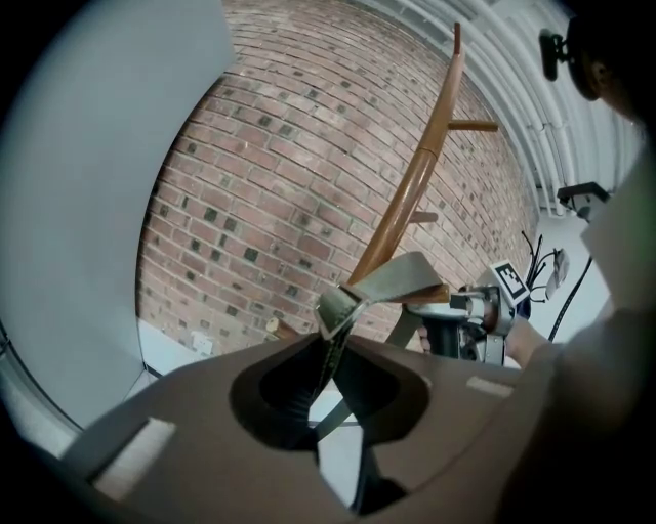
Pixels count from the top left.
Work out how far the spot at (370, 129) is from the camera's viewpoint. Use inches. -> That's 17.0 inches.
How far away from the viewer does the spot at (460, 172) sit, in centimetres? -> It's about 52.5 centimetres away.
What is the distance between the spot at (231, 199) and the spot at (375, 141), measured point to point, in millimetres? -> Straight line: 519 millimetres.
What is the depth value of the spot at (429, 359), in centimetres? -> About 5.7 centimetres.
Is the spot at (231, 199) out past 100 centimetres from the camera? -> no
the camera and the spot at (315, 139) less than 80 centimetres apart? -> yes
